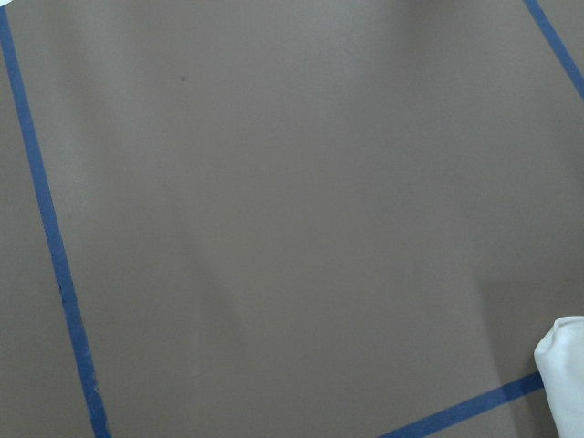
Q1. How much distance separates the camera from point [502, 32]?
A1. roughly 12.9 in

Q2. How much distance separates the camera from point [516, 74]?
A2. roughly 12.5 in

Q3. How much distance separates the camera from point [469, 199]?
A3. roughly 11.6 in

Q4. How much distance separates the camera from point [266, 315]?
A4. roughly 11.0 in

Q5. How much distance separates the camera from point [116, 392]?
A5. roughly 10.6 in

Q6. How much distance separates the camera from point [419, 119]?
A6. roughly 12.2 in

